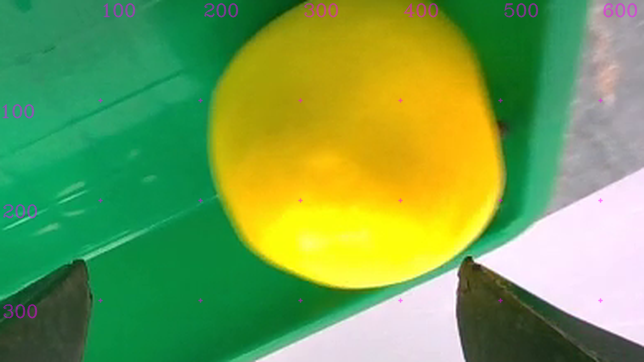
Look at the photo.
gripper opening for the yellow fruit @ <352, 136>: 0.07 metres.
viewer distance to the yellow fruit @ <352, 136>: 0.15 metres.
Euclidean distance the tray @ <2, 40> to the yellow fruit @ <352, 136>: 0.09 metres.
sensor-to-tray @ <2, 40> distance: 0.16 metres.
